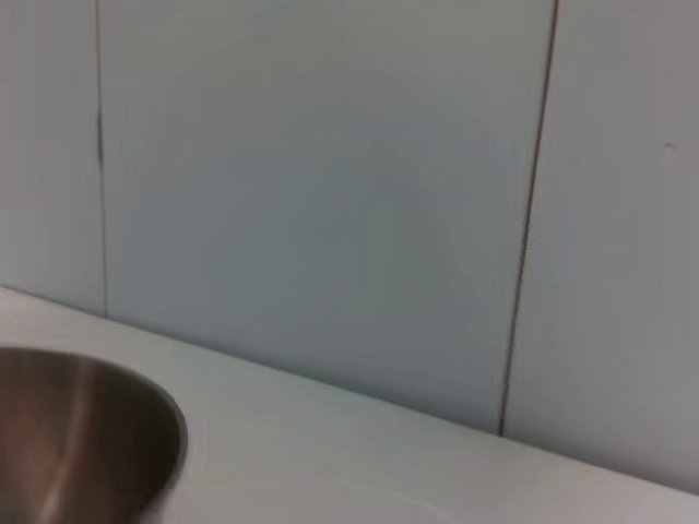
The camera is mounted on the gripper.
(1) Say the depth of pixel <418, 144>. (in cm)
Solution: 45.5cm
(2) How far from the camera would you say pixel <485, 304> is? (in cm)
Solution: 45.1cm
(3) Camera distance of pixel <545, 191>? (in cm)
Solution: 41.7cm
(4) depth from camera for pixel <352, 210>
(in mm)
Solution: 491mm
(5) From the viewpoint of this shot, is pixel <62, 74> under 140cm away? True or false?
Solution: true
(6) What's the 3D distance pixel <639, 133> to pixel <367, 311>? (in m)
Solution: 0.223m
